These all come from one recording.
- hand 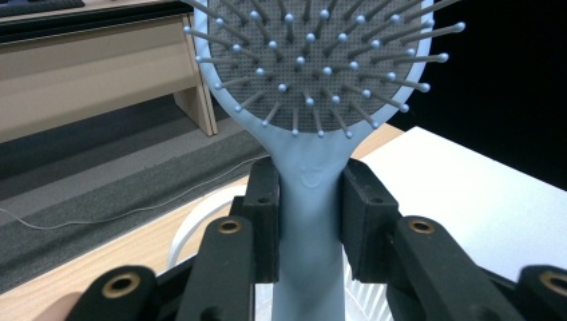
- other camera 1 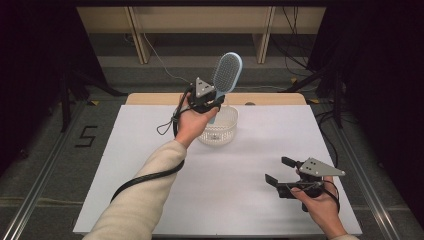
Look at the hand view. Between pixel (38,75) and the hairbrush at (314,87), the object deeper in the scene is pixel (38,75).
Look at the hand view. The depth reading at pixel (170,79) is 149 cm.
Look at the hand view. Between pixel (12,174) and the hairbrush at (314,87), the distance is 203 cm.
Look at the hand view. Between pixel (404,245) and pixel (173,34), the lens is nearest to pixel (404,245).
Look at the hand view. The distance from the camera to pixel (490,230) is 33 cm.
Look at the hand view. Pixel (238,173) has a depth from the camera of 150 cm.
